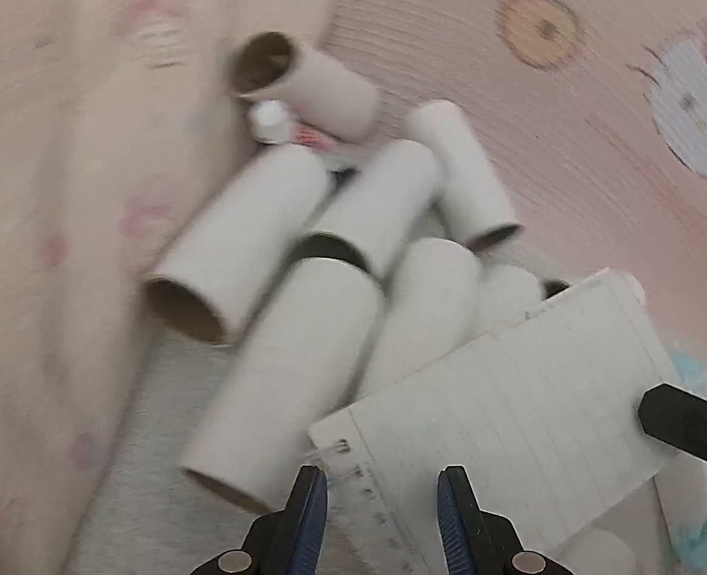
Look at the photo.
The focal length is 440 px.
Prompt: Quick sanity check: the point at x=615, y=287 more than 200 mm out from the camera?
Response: No.

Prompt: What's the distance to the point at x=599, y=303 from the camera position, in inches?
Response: 5.7

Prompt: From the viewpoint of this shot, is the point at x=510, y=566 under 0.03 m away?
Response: No.

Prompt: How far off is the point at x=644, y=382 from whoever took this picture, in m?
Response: 0.132

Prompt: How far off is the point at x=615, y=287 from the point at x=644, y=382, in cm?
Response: 3.8

